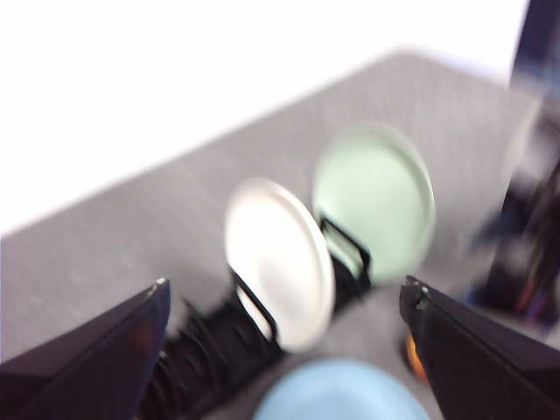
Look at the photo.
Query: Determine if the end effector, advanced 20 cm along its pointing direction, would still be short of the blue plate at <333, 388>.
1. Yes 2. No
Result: 1. Yes
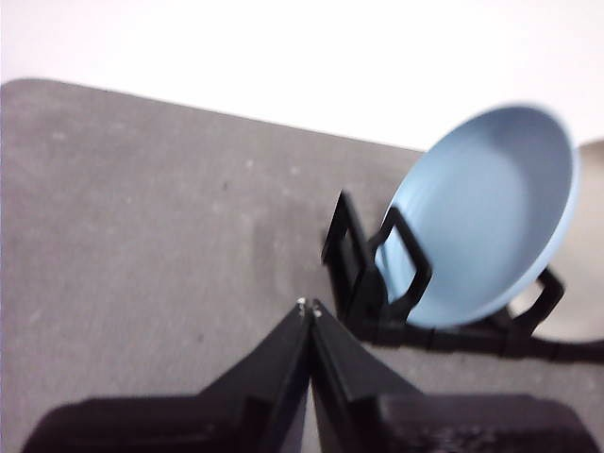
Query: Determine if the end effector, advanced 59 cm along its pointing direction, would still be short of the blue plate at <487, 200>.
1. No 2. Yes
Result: 1. No
